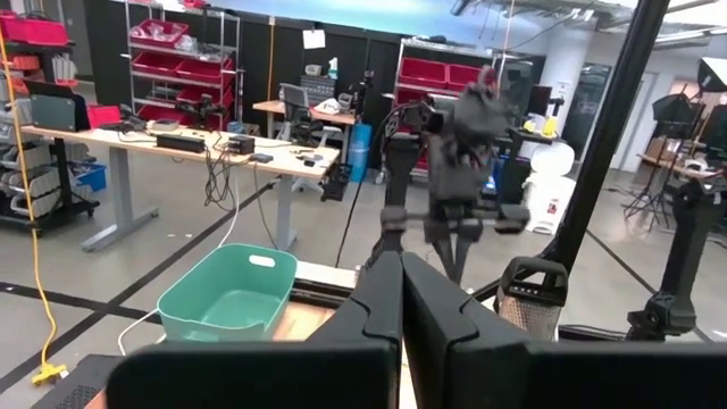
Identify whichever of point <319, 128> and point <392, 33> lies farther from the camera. point <392, 33>
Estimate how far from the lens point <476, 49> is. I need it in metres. 4.45 m
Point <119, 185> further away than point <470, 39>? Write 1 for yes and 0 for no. 0
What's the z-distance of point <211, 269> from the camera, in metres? 0.78 m
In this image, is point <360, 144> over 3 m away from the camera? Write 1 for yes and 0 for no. 1
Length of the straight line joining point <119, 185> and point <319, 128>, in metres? 1.49 m
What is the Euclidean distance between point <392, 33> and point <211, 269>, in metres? 4.37 m
